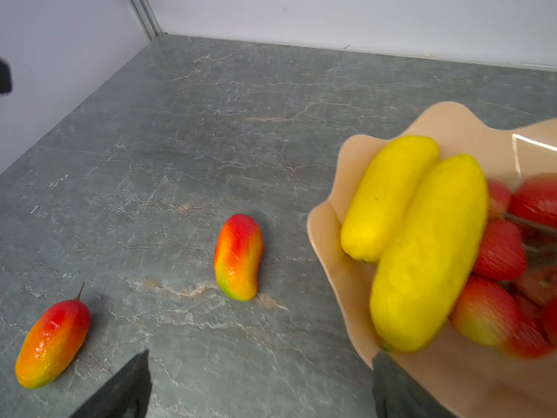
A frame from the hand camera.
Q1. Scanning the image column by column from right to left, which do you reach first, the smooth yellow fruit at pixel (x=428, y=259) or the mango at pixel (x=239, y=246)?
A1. the smooth yellow fruit

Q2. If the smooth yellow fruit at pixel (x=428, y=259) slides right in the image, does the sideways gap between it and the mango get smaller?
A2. no

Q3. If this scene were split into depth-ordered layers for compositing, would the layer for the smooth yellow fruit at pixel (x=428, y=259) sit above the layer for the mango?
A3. yes

